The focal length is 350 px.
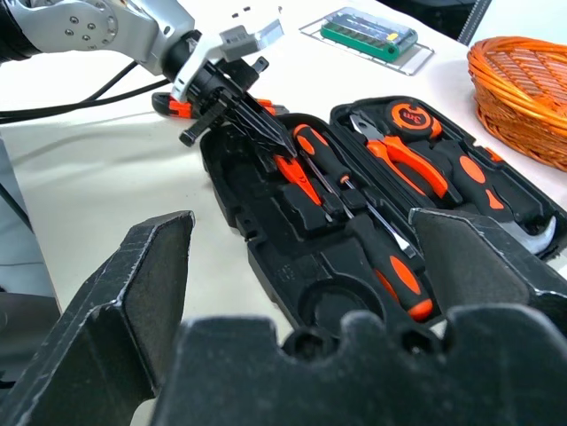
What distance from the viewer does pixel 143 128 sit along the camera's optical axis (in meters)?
0.36

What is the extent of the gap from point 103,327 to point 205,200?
254mm

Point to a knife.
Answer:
[173, 105]

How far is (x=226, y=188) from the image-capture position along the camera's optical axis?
0.29m

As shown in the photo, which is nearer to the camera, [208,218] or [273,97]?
[208,218]

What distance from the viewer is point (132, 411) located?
0.207 ft

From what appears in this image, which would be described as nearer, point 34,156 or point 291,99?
point 34,156

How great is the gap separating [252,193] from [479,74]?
31.0 cm

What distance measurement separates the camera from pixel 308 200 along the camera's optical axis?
29.5 centimetres

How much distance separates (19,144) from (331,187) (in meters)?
0.29

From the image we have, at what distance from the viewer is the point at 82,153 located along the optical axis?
32.4cm

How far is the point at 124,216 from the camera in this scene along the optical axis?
28.1cm

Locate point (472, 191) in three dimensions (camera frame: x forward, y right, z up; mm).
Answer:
(318, 177, 18)

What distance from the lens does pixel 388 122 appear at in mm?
381

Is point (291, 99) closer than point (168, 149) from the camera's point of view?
No

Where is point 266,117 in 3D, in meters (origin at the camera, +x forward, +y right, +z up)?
(0.311, -0.012, 0.083)

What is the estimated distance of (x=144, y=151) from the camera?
338 millimetres

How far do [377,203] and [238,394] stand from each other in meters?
0.28
